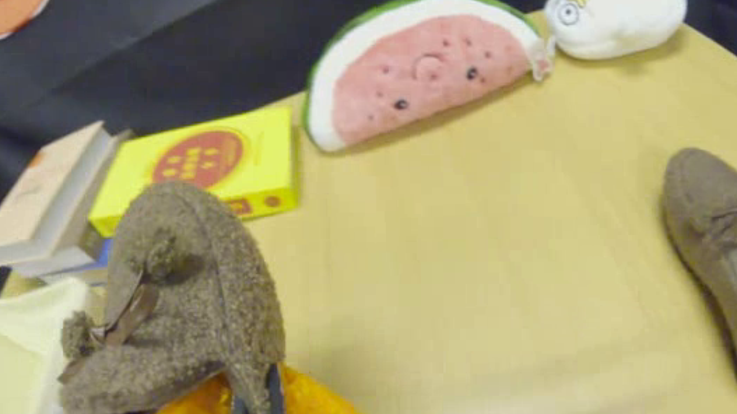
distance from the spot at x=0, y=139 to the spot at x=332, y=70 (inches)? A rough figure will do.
Just about 32 inches.
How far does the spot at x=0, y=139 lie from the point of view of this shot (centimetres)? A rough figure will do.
The spot at x=0, y=139 sits about 75 centimetres away.
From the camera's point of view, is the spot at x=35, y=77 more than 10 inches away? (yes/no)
Yes.
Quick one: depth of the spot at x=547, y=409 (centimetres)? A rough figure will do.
About 28 centimetres from the camera.
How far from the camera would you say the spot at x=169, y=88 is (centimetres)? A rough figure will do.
Estimated at 76 centimetres.
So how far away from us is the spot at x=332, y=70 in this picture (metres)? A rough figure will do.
Depth: 0.50 metres.
